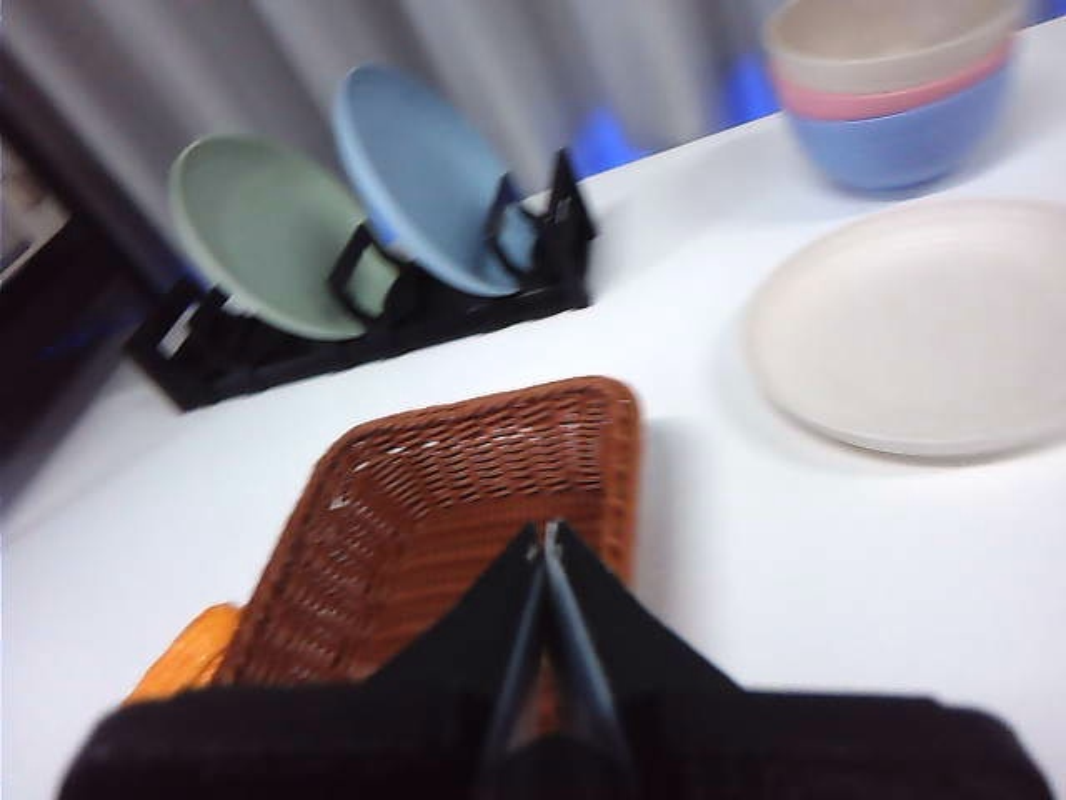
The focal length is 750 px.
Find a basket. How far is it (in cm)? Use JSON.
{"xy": [408, 507], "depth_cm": 46.1}
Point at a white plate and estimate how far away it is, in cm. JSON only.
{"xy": [908, 334], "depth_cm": 42.7}
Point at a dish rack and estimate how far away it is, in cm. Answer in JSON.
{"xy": [209, 354], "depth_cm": 67.9}
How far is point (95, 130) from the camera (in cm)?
77.7
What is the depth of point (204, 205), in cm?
58.9
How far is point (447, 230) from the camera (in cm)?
57.4
